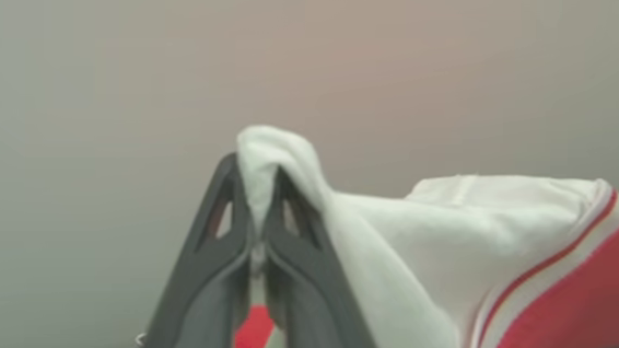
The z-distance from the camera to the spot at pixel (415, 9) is 47 cm.
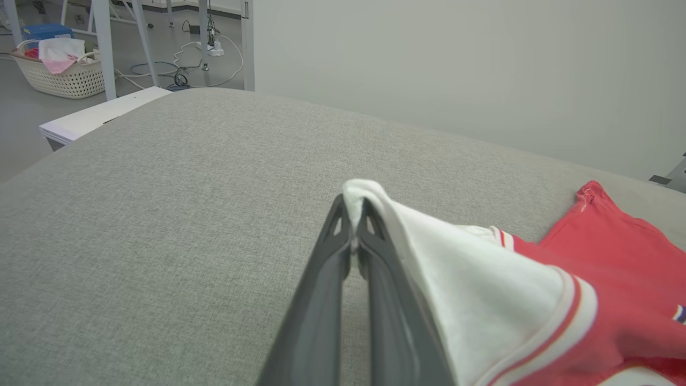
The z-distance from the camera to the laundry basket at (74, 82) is 95 cm.
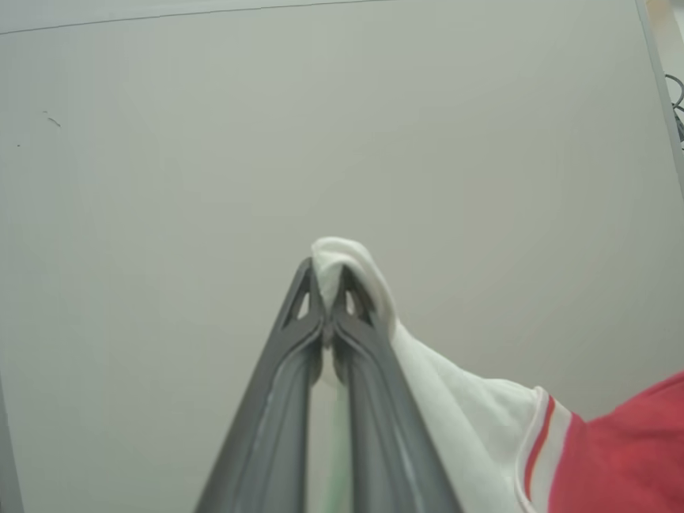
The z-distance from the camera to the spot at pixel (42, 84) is 53 cm.
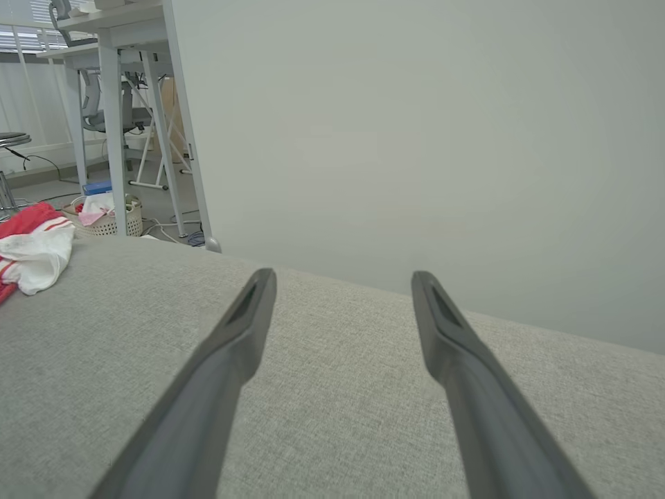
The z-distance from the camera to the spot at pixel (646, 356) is 26 cm.
